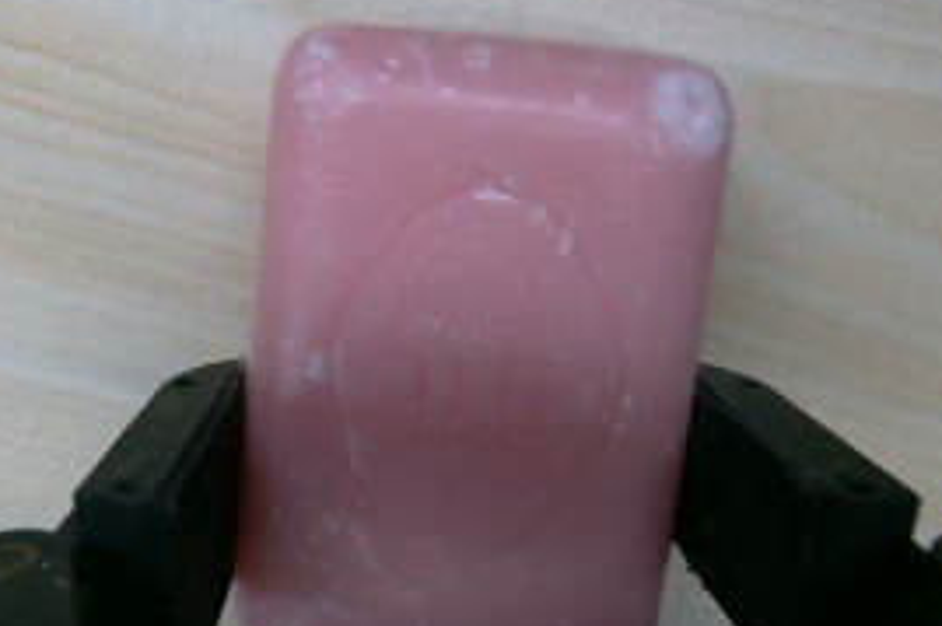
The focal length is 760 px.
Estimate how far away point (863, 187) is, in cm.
11.0
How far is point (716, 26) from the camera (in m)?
0.11
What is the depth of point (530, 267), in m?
0.08
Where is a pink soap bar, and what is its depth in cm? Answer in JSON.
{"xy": [499, 166], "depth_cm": 7.5}
